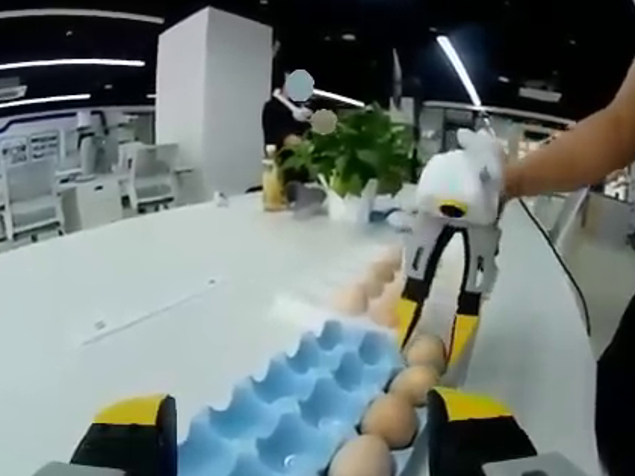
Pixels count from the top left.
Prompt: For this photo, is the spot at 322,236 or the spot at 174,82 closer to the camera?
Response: The spot at 322,236.

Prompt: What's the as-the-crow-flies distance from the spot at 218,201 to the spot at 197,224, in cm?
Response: 25.0 cm.

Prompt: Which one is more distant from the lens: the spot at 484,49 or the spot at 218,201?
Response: The spot at 484,49.

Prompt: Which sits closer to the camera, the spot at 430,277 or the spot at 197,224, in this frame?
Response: The spot at 430,277.

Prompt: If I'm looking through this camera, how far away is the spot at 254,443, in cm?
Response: 17.9 cm.

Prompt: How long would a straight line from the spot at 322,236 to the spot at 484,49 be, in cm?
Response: 435.5 cm.

